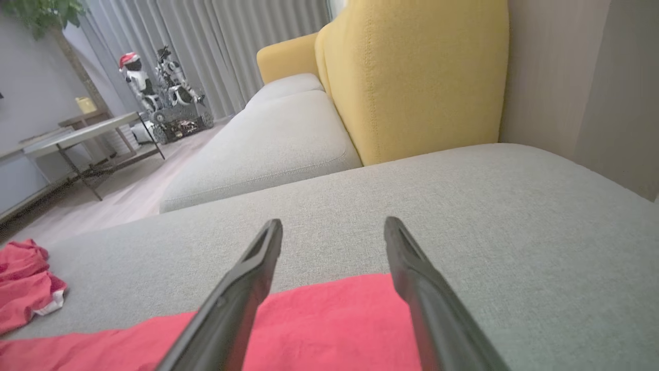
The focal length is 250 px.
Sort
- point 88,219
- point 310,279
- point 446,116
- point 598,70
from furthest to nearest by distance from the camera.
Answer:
point 88,219 → point 446,116 → point 598,70 → point 310,279

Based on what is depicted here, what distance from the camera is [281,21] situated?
10.353ft

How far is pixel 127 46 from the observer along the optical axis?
10.271ft

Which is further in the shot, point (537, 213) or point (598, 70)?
point (598, 70)

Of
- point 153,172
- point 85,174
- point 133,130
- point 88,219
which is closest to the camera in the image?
point 88,219

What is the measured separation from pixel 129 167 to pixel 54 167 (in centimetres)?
54.9

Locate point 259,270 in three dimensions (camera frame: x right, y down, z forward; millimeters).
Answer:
(-23, 21, 81)

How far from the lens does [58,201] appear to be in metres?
2.087

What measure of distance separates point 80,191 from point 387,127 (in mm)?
2871

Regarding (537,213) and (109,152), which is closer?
(537,213)

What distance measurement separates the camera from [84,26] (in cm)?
289.6

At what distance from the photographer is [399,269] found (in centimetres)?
8.5

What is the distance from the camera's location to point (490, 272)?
22.7cm

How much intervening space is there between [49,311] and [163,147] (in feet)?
10.167

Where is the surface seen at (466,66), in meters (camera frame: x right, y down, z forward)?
(0.264, -0.270, 0.483)

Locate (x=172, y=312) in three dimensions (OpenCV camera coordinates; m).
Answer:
(-0.165, 0.112, 0.261)

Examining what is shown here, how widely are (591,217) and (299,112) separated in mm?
946

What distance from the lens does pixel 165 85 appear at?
9.991ft

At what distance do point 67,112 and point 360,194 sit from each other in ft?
11.694

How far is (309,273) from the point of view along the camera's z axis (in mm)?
264

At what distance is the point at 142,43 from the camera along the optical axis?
3.133 m

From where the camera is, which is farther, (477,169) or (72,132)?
(72,132)

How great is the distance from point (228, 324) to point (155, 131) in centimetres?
365.6
